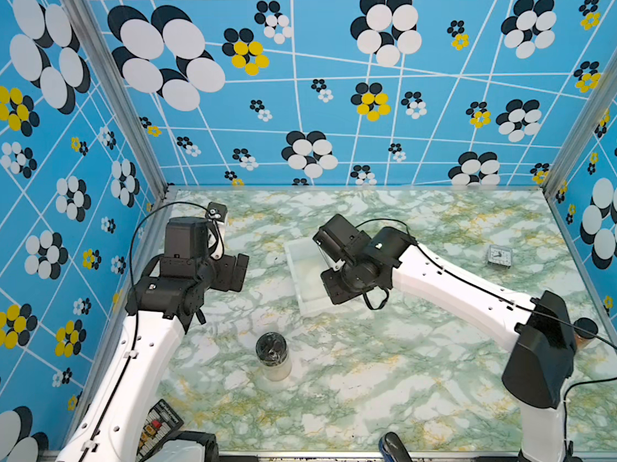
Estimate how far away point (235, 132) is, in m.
1.126
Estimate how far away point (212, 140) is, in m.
1.138
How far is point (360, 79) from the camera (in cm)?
100.3
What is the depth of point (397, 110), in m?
1.070
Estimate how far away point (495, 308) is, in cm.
50.2
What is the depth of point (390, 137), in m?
1.137
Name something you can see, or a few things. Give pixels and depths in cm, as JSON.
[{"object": "small grey square box", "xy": [501, 256], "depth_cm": 104.1}, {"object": "white jar black lid", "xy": [272, 349], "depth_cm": 79.7}]
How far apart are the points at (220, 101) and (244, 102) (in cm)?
6.3
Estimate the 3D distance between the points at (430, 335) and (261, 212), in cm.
57.0
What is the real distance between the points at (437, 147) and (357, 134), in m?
0.235
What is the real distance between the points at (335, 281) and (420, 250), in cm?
21.9
